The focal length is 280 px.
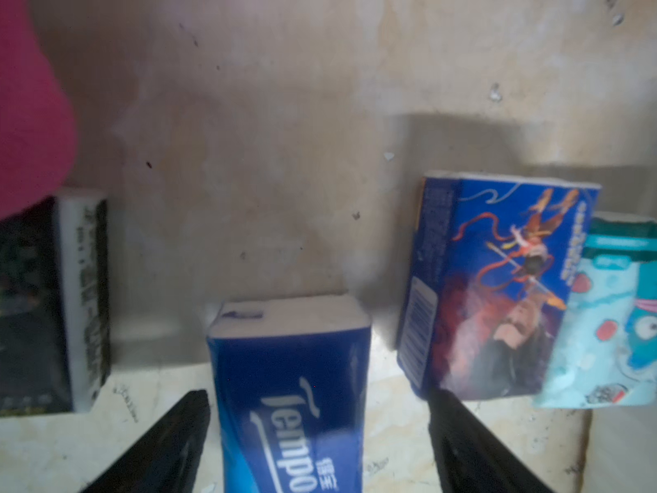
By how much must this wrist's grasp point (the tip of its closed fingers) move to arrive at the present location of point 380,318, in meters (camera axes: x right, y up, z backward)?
(0.023, 0.022, -0.024)

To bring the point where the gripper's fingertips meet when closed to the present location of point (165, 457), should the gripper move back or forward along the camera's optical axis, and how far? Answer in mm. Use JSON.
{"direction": "back", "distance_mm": 25}

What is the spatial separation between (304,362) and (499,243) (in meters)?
0.067

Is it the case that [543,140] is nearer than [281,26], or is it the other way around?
[281,26]

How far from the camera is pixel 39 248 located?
7.0 centimetres

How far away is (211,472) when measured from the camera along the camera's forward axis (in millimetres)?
121

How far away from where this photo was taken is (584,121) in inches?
4.49

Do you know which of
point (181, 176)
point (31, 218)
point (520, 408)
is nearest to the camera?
point (31, 218)

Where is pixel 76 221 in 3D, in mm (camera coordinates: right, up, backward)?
(-70, 6, -75)

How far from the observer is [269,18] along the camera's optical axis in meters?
0.085

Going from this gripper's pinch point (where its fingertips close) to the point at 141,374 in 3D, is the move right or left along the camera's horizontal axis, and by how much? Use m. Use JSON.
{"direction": "left", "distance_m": 0.071}

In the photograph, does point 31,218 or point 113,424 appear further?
point 113,424

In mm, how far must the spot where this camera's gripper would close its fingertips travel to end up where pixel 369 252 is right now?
54

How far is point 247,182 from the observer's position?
0.314 feet

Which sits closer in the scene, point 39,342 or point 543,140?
point 39,342

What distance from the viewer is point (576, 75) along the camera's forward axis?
10.9cm

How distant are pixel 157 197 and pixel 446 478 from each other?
12.5cm

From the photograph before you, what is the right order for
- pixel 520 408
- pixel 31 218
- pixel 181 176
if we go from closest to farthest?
pixel 31 218, pixel 181 176, pixel 520 408

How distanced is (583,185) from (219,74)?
0.384 feet

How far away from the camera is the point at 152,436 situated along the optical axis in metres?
0.071

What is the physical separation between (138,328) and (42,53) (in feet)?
0.274

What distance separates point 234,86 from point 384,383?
127mm

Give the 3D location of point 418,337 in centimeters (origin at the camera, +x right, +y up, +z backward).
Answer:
(3.2, -3.1, -9.9)

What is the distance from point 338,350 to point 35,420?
12.0cm

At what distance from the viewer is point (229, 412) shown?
74mm

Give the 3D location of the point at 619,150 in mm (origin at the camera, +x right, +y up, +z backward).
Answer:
(125, 39, -120)

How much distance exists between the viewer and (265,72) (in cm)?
8.9
